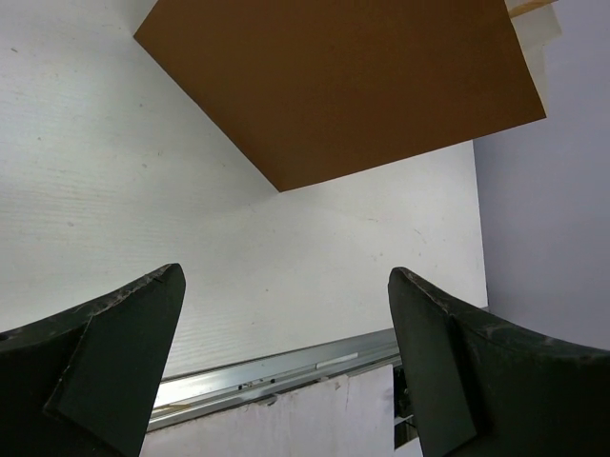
Which is the more distant of the metal rail at (287, 366) and the bag at (353, 86)? Reply in plain English.

Of the two, the metal rail at (287, 366) and the bag at (353, 86), the farther is the metal rail.

What's the z-distance of the point at (143, 397) from the camera? Reply in plain English.

The camera's distance to the point at (143, 397) comes out to 11.3 cm.

Is the point at (421, 416) nearer to the camera than the point at (269, 370), or the other way round? Reply in plain English.

Of the point at (269, 370) and the point at (421, 416), the shallower in depth is the point at (421, 416).

Which one is more distant from the lens: the point at (472, 172) or the point at (230, 215)? Reply in plain English.

Checking the point at (472, 172) against the point at (230, 215), the farther from the camera turns out to be the point at (472, 172).

Can you estimate how far the metal rail at (287, 366) is from the point at (421, 416)? Reply in plain English.

The point at (421, 416) and the metal rail at (287, 366) are 32.4 cm apart.

Figure out whether the point at (507, 50) or the point at (308, 302) is nearer the camera. Reply in plain English.

Comparing how far the point at (308, 302) and the point at (507, 50) are from the camera, the nearer is the point at (507, 50).

